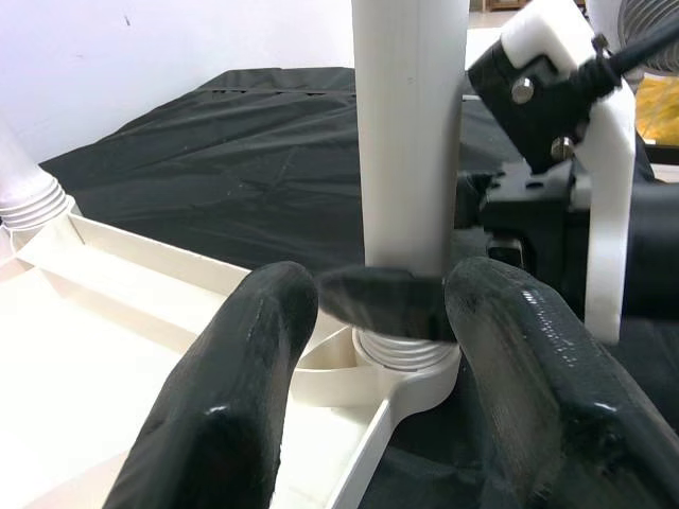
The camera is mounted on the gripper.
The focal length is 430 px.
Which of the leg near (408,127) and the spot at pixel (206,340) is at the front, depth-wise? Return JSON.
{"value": "spot at pixel (206,340)"}

